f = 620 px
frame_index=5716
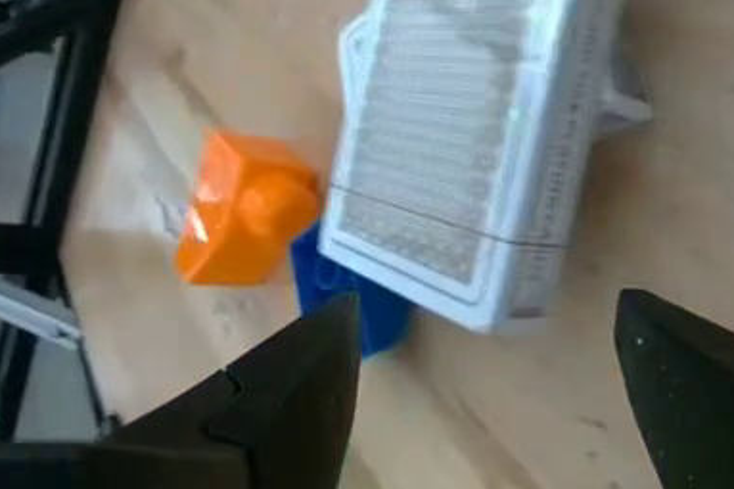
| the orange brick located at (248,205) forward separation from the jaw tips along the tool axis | 11.4 centimeters |
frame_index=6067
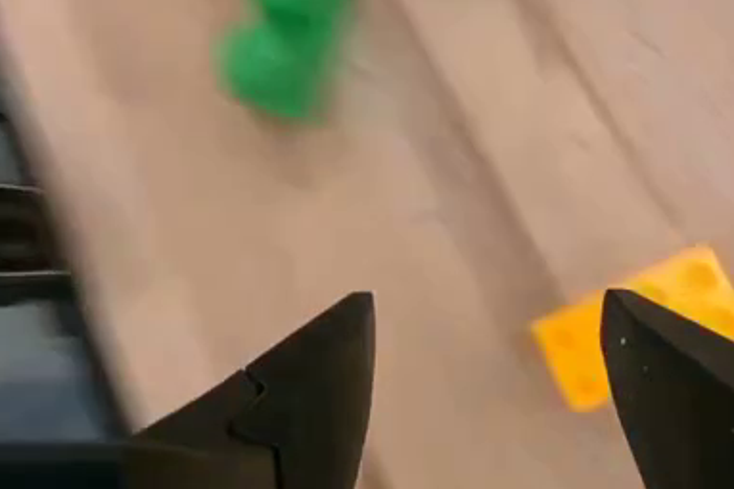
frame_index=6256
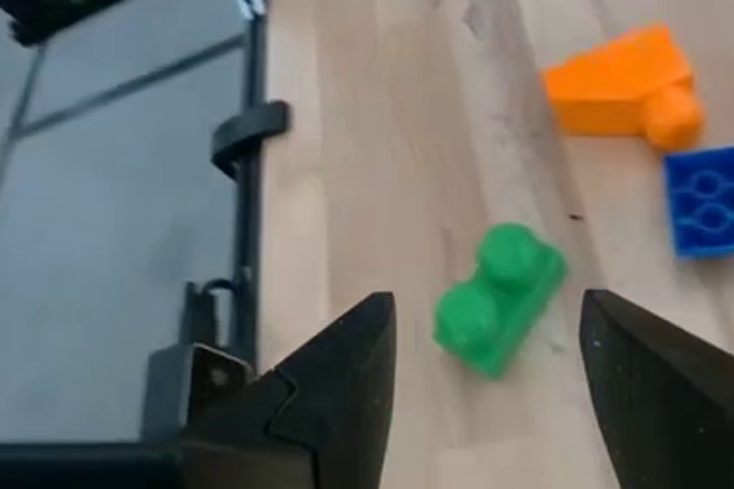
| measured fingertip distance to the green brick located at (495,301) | 15.4 centimeters |
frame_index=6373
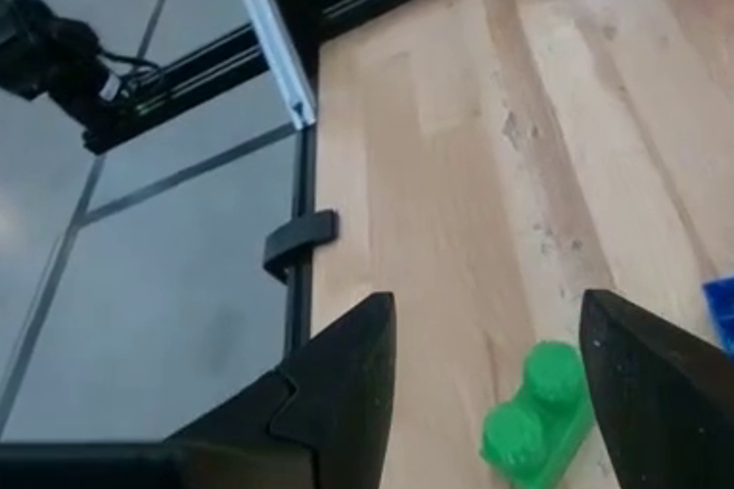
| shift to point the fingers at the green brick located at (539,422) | Right by 3.7 centimeters, down by 11.9 centimeters |
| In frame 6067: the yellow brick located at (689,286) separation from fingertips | 11.5 centimeters |
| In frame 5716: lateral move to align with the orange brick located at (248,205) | Left by 7.5 centimeters |
